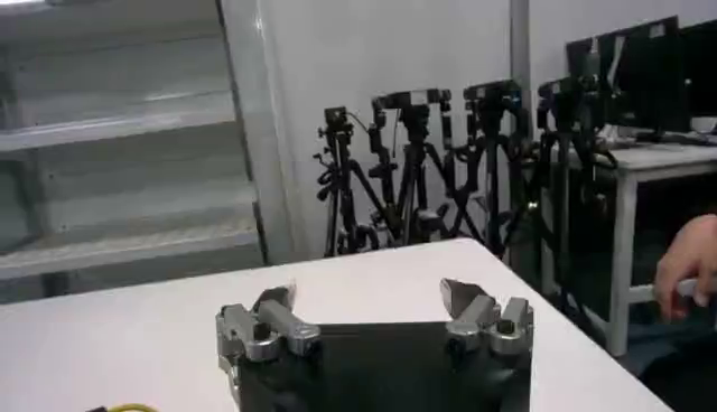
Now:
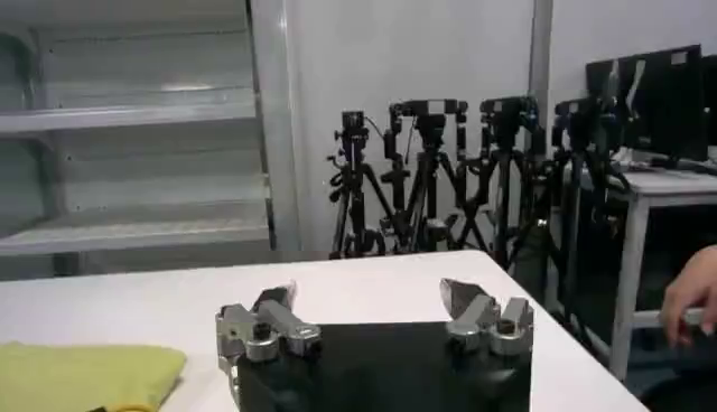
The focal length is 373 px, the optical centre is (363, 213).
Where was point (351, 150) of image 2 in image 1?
[336, 147]
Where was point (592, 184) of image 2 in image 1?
[579, 163]
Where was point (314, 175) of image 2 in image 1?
[300, 175]
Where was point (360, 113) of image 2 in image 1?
[342, 109]
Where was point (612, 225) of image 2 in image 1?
[601, 202]
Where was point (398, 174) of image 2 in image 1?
[385, 167]
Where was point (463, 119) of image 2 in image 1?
[447, 107]
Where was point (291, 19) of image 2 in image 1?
[267, 18]
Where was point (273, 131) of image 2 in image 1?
[256, 133]
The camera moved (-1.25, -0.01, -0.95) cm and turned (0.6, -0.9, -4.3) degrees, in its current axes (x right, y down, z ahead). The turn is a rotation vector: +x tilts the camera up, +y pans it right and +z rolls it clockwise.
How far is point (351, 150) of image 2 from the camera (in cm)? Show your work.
Same point in image 1: (336, 147)
Lens distortion: small
Without the rotation = (336, 147) rotated by (-0.6, 0.9, 4.3) degrees = (347, 149)
Disparity in x = 347 - 351 = -4 px, too small to triangulate
Depth by eye ≈ 111.5 cm
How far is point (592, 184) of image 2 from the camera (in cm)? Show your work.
Same point in image 1: (579, 163)
Lens distortion: small
Without the rotation = (579, 163) rotated by (-0.6, 0.9, 4.3) degrees = (590, 183)
Disparity in x = 590 - 592 = -2 px, too small to triangulate
Depth by eye ≈ 122.3 cm
